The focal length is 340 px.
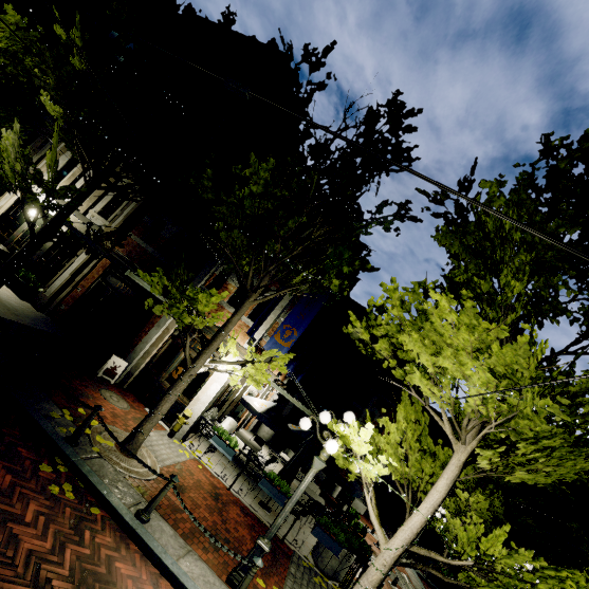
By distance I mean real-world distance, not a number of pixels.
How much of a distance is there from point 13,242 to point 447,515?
25071 millimetres

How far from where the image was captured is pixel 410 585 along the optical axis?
11.7 metres

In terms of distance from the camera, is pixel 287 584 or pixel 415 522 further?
pixel 287 584

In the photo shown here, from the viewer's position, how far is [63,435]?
6276 millimetres

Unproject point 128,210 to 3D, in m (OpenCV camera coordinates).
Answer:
(-6.50, -3.21, 13.16)

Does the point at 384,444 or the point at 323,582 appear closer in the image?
the point at 384,444

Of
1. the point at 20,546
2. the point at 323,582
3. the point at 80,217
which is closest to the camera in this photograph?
the point at 20,546

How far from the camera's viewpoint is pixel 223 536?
7.08 m

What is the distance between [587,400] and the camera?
17.5ft

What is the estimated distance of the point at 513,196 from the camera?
5.92 m

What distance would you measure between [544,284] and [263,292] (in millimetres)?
5926

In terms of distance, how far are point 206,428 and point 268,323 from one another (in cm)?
393

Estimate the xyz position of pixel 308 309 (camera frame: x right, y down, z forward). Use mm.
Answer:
(445, 548, 11512)

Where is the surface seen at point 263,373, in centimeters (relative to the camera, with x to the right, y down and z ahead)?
(-87, 225, 934)

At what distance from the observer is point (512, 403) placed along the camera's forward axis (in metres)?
5.19

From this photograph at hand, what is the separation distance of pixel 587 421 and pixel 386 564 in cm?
411

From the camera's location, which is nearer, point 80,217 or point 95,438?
point 95,438

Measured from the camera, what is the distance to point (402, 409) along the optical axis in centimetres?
710

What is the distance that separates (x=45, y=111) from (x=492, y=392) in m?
21.0

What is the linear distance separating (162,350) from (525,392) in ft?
34.4

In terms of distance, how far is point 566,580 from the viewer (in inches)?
191

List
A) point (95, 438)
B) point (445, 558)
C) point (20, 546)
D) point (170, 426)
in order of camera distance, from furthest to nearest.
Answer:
point (170, 426), point (95, 438), point (445, 558), point (20, 546)

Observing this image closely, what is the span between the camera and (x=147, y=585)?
184 inches
